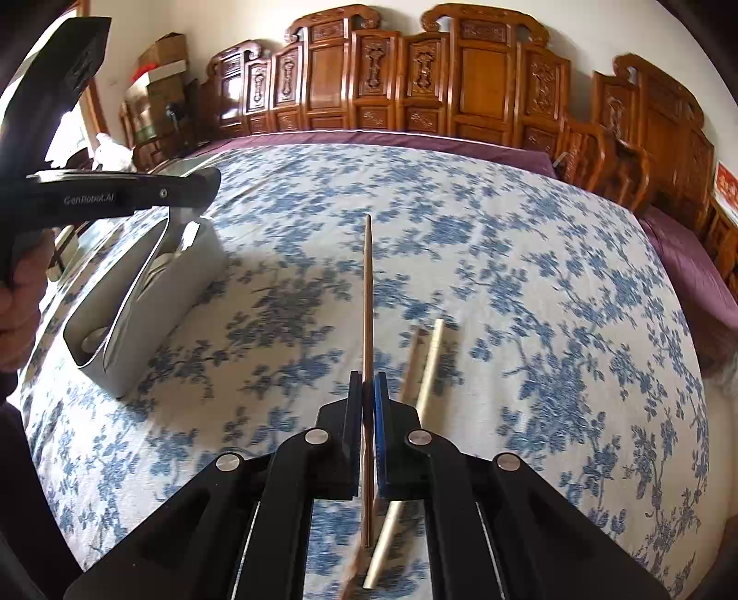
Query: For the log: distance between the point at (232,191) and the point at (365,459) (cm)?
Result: 49.4cm
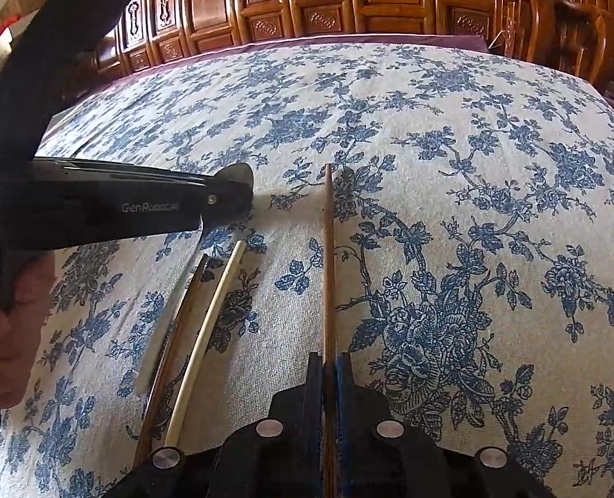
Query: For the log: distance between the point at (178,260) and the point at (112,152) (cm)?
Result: 24.3cm
